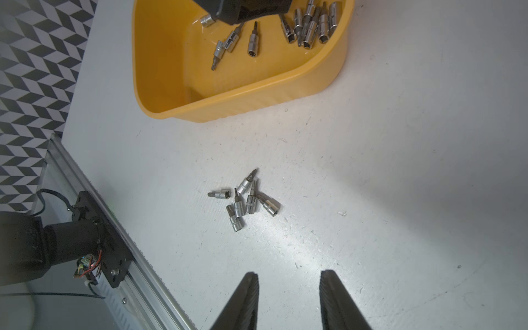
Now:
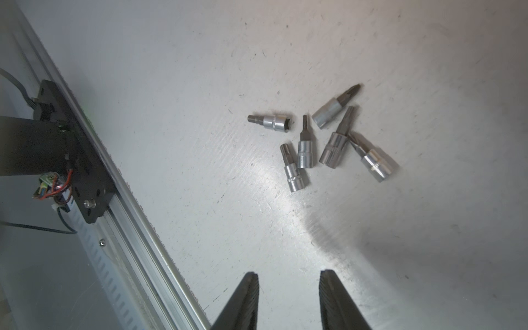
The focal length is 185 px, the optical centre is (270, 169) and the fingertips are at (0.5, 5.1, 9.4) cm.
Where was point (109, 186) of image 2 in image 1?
[128, 255]
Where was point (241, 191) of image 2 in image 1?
[211, 238]
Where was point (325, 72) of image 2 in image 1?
[241, 164]
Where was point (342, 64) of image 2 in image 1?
[248, 159]
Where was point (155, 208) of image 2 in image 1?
[160, 263]
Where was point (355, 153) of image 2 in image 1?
[261, 203]
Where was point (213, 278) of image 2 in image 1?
[202, 303]
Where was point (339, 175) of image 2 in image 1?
[257, 216]
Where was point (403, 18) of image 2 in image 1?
[268, 136]
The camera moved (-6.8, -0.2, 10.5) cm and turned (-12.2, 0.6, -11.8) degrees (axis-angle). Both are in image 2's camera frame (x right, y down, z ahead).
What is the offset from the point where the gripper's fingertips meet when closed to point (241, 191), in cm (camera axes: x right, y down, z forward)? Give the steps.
Same point in image 1: (211, 238)
Lens distortion: small
Without the rotation = (211, 238) rotated by (12.2, -0.6, 11.8) degrees = (203, 183)
Disparity in x = 203 − 241 = -38 px
Pixels from centre = 203 − 270 = -67 px
Depth = (focal length × move right − pixels from centre × move ahead) ÷ disparity = (185 × (-6.8) − (-67) × 10.5) ÷ (-38) = (-1258 − (-703.5)) ÷ (-38) = -554.5 ÷ (-38) = 14.6 cm
Right of the camera ≈ -2.2 cm
Down from the camera ≈ 1.6 cm
From the fingertips = (right, down, depth) − fingertips = (-2.2, 1.6, 14.6) − (0.5, 5.1, 9.4) = (-2.7, -3.5, 5.2) cm
Between the fingers? no
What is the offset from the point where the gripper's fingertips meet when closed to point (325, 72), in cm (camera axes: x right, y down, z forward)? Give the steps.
Same point in image 1: (241, 164)
Lens distortion: small
Without the rotation = (241, 164) rotated by (12.2, -0.6, 11.8) degrees = (244, 118)
Disparity in x = 244 − 325 = -81 px
Pixels from centre = 244 − 270 = -26 px
Depth = (focal length × move right − pixels from centre × move ahead) ÷ disparity = (185 × (-6.8) − (-26) × 10.5) ÷ (-81) = (-1258 − (-273)) ÷ (-81) = -985 ÷ (-81) = 12.2 cm
Right of the camera ≈ 3.7 cm
Down from the camera ≈ -5.9 cm
From the fingertips = (right, down, depth) − fingertips = (3.7, -5.9, 12.2) − (0.5, 5.1, 9.4) = (3.2, -11.0, 2.8) cm
Between the fingers? no
